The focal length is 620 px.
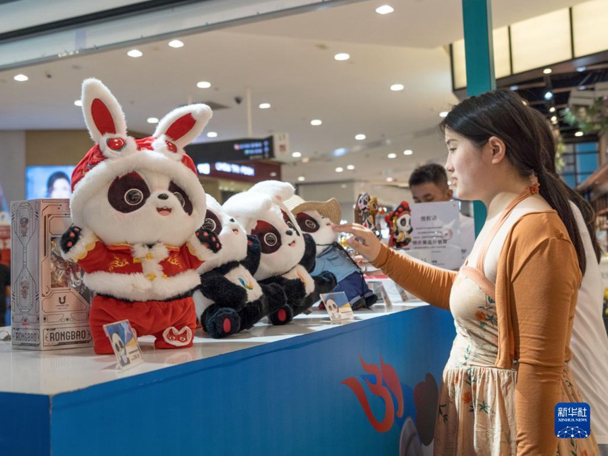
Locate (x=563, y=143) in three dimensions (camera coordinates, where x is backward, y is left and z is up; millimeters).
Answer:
(-11812, -4967, 1615)

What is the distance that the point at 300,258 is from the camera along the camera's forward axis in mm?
1730

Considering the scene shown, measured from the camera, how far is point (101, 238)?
1222 millimetres

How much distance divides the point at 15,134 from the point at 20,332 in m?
9.20

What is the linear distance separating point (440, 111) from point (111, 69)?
509 cm

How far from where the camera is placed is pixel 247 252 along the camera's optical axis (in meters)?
1.58

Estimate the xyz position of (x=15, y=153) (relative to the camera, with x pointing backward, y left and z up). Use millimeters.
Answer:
(-9492, 4438, 1142)

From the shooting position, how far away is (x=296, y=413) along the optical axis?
1.28m

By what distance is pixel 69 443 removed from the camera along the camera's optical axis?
0.79 metres

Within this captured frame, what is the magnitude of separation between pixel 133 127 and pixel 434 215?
8.03m

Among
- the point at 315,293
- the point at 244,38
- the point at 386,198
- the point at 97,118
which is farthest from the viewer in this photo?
the point at 244,38

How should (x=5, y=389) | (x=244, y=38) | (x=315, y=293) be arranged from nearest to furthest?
(x=5, y=389), (x=315, y=293), (x=244, y=38)

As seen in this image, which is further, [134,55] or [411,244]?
[134,55]

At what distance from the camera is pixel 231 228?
4.92 feet

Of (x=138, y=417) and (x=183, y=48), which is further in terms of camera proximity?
(x=183, y=48)

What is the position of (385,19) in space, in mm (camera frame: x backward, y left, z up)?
(-5125, -675, 1732)

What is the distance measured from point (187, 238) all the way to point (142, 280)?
0.13 meters

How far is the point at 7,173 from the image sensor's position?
31.1ft

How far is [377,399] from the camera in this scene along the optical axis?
1.64 m

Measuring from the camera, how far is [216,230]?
4.87 ft

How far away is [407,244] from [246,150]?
623 cm

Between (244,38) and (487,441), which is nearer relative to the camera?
(487,441)

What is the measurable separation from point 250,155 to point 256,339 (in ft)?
24.3
